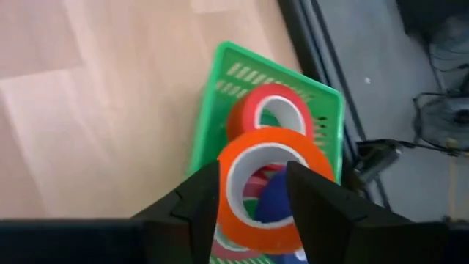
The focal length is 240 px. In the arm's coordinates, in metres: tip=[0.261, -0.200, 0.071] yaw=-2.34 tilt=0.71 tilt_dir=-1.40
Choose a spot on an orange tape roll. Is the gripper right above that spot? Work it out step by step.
Orange tape roll: pixel (269, 185)
Where the gripper would land: (241, 173)
Gap right in the image: about 0.020 m
Gap up in the image: about -0.007 m
Image right, in the arm's axes = (cos(yaw), sin(yaw)) = (cos(-2.34), sin(-2.34)) = (-0.696, -0.718)
Image up, in the arm's axes = (-sin(yaw), cos(yaw)) = (0.718, -0.696)
Move = gap right * image right + gap up * image up = 0.020 * (-0.696, -0.718) + (-0.007) * (0.718, -0.696) = (-0.019, -0.009) m
Target = tip + move = (0.261, -0.200) + (-0.019, -0.009) = (0.242, -0.209) m
Distance to move = sqrt((-0.019)^2 + (-0.009)^2) = 0.021 m
Lined up (within 0.02 m)? 0.021 >= 0.02, so no
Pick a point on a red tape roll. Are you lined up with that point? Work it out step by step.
Red tape roll: pixel (270, 109)
Where the gripper would land: (241, 173)
Gap right in the image: about 0.038 m
Gap up in the image: about 0.046 m
Image right, in the arm's axes = (cos(yaw), sin(yaw)) = (cos(-2.34), sin(-2.34)) = (-0.696, -0.718)
Image up, in the arm's axes = (-sin(yaw), cos(yaw)) = (0.718, -0.696)
Move = gap right * image right + gap up * image up = 0.038 * (-0.696, -0.718) + 0.046 * (0.718, -0.696) = (0.007, -0.059) m
Target = tip + move = (0.261, -0.200) + (0.007, -0.059) = (0.268, -0.259) m
Distance to move = sqrt(0.007^2 + (-0.059)^2) = 0.059 m
Lined up (within 0.02 m)? 0.059 >= 0.02, so no
